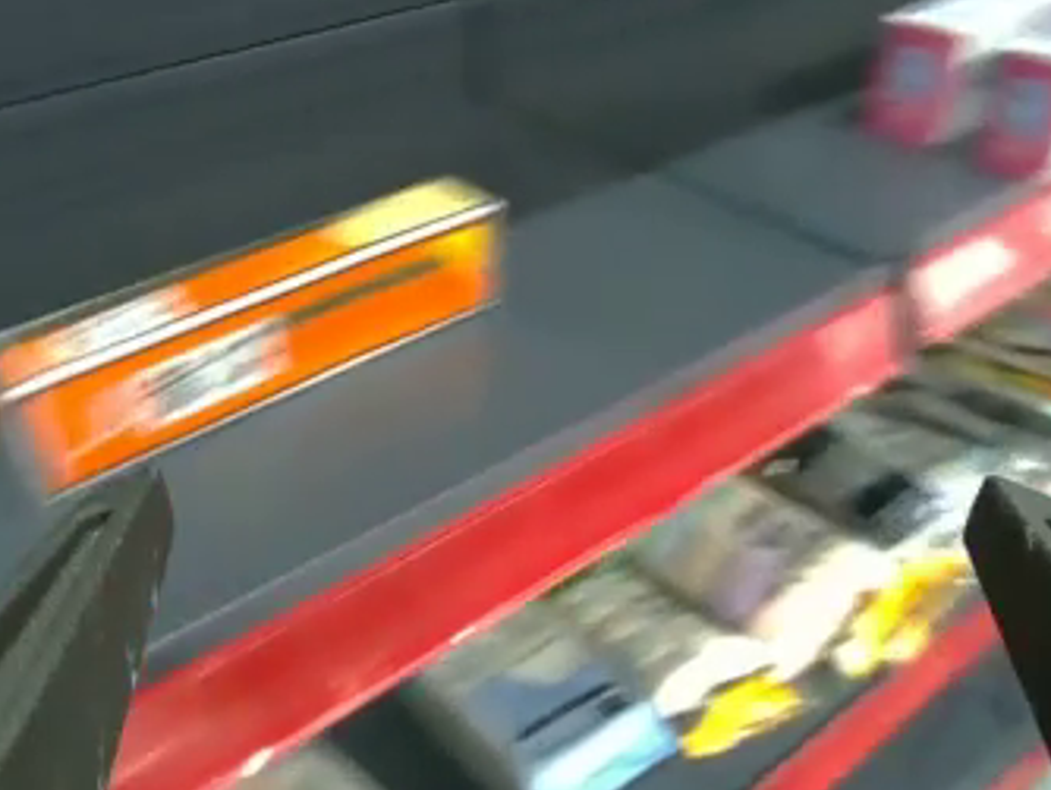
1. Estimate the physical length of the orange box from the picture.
I'd say 19.6 cm.
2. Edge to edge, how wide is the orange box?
Maybe 5.1 cm.
